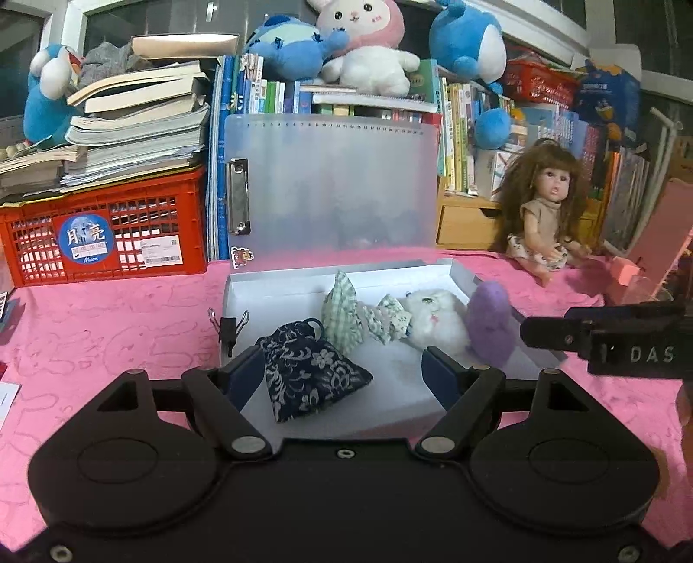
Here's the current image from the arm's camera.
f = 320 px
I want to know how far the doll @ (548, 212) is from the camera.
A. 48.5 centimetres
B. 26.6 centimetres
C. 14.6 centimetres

A. 48.5 centimetres

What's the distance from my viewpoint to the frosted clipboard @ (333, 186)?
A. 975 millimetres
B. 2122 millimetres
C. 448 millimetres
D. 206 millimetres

C. 448 millimetres

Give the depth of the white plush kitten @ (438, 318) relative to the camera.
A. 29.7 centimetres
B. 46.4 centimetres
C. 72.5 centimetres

A. 29.7 centimetres

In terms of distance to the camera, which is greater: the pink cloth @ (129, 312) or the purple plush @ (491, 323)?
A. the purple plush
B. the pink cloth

B. the pink cloth

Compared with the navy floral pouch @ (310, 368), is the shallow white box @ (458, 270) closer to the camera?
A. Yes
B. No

B. No

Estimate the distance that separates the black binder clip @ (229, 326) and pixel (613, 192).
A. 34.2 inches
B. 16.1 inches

A. 34.2 inches

